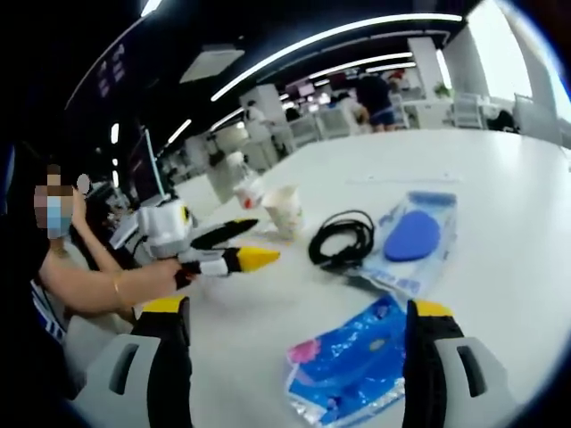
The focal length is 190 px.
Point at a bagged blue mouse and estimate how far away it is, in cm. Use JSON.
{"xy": [368, 349], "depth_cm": 13.1}
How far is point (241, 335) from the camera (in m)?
0.205
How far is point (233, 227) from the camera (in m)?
0.320
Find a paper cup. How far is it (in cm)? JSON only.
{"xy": [286, 218], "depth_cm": 32.4}
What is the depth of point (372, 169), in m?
0.489
